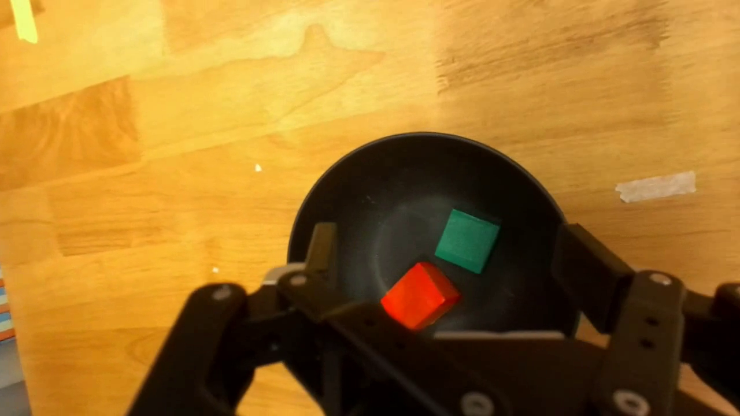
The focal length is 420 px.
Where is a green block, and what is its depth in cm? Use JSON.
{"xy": [471, 233], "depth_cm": 28.0}
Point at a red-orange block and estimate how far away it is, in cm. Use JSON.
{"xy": [422, 296], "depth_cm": 26.5}
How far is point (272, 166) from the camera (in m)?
0.343
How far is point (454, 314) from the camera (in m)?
0.295
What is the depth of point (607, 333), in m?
0.132
